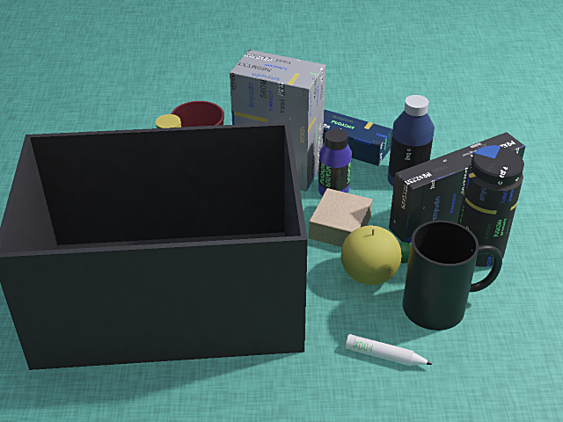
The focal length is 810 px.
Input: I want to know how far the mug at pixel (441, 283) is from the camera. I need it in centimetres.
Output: 86.4
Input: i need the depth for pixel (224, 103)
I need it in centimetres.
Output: 126.6
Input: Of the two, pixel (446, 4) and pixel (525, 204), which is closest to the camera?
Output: pixel (525, 204)
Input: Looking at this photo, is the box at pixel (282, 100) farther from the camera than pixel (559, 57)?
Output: no
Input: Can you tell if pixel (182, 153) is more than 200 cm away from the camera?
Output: no
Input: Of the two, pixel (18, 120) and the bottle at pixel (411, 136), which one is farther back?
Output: pixel (18, 120)
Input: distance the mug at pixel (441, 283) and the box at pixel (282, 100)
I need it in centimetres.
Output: 31.6
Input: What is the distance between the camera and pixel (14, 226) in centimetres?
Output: 82.4
